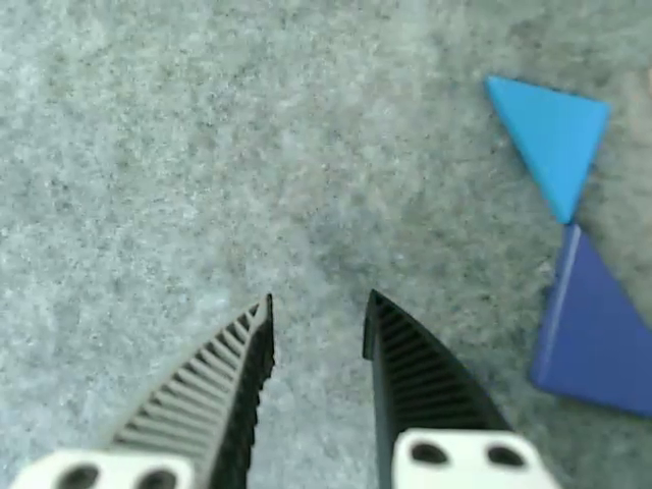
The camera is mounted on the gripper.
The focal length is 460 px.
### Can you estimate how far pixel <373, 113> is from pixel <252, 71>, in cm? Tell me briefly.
Around 4.1 cm, point to point.

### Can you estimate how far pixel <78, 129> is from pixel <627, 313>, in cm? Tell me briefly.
Around 17.6 cm, point to point.

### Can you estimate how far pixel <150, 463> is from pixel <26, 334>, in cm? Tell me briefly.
Around 11.4 cm, point to point.

